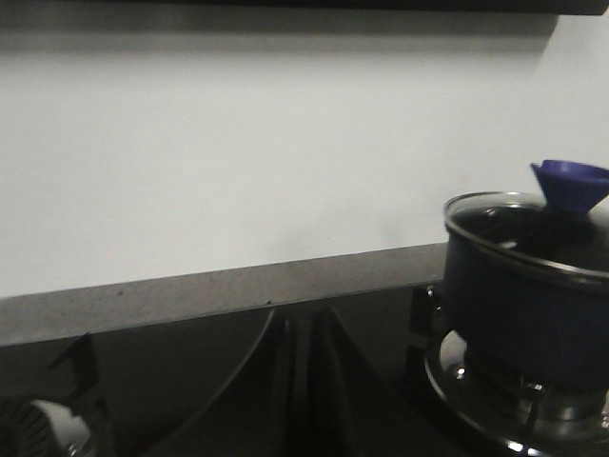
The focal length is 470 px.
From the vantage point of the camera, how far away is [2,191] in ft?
1.55

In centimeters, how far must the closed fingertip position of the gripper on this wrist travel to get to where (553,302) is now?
23.3

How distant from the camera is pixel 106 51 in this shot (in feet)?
1.48

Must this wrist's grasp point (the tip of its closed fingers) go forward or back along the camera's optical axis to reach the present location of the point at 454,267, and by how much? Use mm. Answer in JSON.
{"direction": "forward", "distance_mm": 235}

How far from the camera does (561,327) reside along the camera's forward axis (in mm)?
295

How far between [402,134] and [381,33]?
4.84 inches

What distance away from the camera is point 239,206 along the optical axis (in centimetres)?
55.4

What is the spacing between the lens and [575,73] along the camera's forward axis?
0.62 meters

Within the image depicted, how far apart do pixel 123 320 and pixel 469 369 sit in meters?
0.34

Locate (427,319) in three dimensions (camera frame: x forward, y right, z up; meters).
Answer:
(0.475, 0.124, -0.111)

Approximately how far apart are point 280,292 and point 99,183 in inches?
9.03

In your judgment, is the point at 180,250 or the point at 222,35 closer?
the point at 222,35

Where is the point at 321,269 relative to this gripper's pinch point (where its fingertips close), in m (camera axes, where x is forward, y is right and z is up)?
(0.475, 0.021, -0.043)

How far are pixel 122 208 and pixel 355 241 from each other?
29.1cm

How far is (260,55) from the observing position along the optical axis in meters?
0.50

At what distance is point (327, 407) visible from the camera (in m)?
0.07

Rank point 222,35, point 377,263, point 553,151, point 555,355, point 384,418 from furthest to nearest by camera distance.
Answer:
point 553,151 > point 377,263 > point 222,35 > point 555,355 > point 384,418

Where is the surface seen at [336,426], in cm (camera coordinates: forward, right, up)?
(6.8, 0.4, -3.1)

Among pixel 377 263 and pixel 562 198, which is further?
pixel 377 263

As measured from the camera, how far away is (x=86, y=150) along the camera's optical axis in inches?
18.92

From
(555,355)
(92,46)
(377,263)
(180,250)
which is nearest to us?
(555,355)

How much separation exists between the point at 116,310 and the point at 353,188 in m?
0.31

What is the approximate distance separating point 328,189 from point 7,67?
1.157 ft

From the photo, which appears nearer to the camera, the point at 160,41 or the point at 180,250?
the point at 160,41

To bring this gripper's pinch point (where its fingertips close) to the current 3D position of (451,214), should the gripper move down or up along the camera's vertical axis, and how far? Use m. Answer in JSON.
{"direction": "up", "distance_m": 0.029}

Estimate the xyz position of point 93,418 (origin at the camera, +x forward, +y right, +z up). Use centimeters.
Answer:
(36.4, -16.2, -16.0)

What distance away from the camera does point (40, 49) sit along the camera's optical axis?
1.428 ft
